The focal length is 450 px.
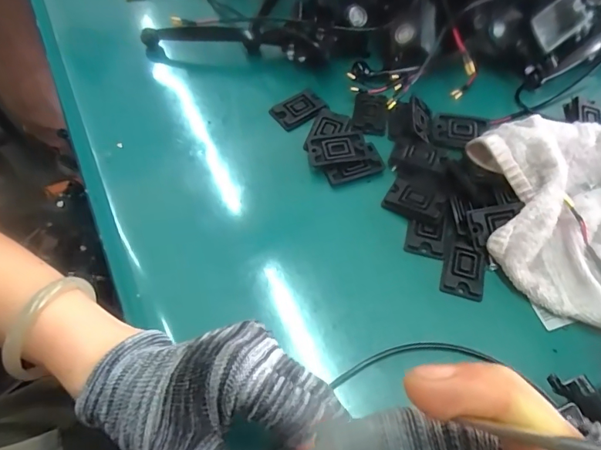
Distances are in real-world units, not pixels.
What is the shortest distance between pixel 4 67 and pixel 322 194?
3.379ft

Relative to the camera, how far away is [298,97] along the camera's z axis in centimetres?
42.6

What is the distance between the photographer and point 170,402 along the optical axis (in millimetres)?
220

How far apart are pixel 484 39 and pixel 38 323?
428 mm

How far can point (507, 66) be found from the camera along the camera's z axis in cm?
42.9

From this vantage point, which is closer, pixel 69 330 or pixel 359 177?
pixel 69 330

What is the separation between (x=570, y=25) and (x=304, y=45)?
259 millimetres

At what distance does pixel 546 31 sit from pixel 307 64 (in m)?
0.233

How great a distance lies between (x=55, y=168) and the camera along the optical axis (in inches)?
53.74

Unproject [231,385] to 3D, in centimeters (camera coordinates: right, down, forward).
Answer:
(-2.9, 7.0, 20.9)

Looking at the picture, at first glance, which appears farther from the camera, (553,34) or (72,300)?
(553,34)

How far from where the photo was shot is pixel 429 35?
416mm

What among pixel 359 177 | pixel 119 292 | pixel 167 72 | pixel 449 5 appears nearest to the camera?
pixel 119 292

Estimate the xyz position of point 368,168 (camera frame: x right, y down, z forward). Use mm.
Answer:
(60, -49, 382)

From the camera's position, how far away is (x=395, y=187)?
0.371m

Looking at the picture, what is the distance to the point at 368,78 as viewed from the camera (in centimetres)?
43.5

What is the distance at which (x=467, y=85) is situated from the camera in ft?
1.436

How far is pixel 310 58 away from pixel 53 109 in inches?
36.99

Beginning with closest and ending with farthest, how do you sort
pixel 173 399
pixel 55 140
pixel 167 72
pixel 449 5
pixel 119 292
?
pixel 173 399, pixel 119 292, pixel 449 5, pixel 167 72, pixel 55 140

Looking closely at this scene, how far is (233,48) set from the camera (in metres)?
0.469

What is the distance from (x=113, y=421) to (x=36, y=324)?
7.8 cm

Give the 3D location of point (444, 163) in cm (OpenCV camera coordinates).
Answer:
(12.5, -5.3, 37.7)
